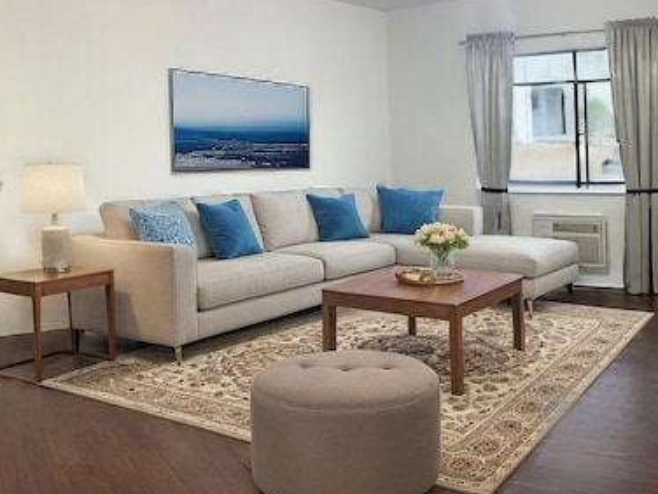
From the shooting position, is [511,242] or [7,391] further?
[511,242]

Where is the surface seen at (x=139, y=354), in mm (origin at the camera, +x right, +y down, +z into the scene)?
(-1123, 637, 4816)

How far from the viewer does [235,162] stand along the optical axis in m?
6.41

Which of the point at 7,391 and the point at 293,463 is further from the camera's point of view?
the point at 7,391

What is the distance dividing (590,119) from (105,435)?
5166mm

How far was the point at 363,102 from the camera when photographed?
25.6 ft

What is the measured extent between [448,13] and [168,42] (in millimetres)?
2872

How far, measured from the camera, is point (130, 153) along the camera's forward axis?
5.71 m

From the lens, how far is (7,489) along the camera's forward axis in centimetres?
291

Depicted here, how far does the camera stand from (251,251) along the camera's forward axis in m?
5.53

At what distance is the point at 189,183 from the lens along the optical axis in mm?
6087

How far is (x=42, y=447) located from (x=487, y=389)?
79.4 inches

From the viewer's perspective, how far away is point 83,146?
5460 mm

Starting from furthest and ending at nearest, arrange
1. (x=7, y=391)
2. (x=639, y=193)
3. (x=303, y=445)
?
(x=639, y=193), (x=7, y=391), (x=303, y=445)

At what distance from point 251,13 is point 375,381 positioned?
14.7ft

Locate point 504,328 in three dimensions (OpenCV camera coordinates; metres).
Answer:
(1.12, 0.52, 5.21)

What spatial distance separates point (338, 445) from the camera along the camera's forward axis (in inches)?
103

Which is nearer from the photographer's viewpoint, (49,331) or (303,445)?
(303,445)

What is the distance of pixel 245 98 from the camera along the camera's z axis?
6466 millimetres

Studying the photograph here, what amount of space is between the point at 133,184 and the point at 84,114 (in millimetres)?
590

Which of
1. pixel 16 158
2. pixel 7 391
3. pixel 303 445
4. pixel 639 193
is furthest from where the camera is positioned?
pixel 639 193

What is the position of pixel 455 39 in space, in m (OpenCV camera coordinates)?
(1.17, -1.91, 7.54)

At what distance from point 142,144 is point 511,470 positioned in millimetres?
3773
